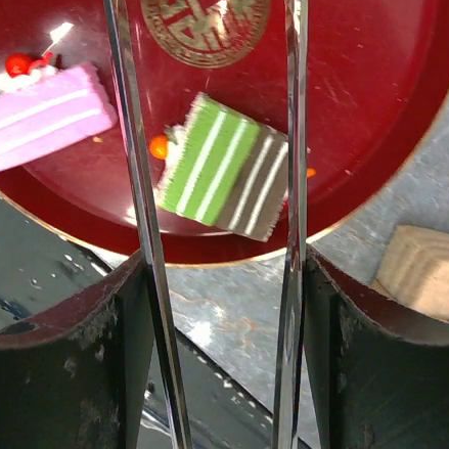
1. Would a person carrying the red tray at (392, 19) over to the pink cake slice have to move it toward the right or the left side of the photo?
left
2. Starting at the pink cake slice in the picture, would you move down or up to reach the red tray at (392, 19)?
up
3. Would the gripper's fingertips be short of the pink cake slice after a 50 mm push forward? Write 1 for yes and 0 for no.
1
